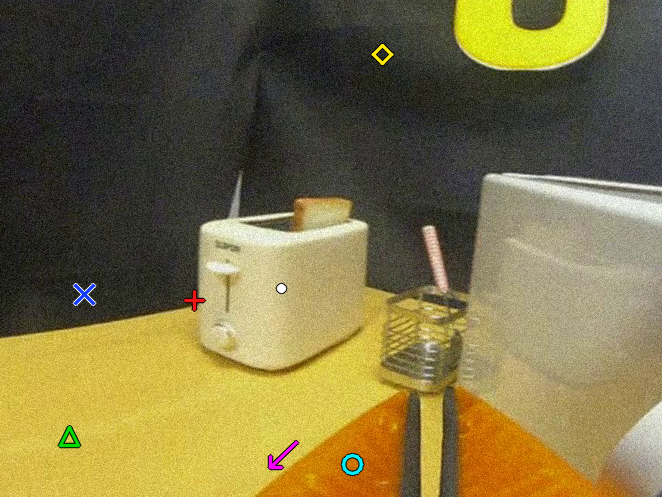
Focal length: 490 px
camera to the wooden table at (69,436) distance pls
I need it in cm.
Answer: It's roughly 37.0 cm from the lens.
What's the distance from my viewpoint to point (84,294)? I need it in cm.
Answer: About 85.7 cm from the camera.
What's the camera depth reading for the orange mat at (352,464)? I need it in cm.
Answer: 10.4 cm, roughly.
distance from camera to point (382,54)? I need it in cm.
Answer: Depth: 81.7 cm.
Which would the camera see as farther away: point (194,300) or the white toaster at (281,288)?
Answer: Point (194,300), it's more distant.
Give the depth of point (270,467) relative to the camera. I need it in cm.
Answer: Around 35.5 cm.
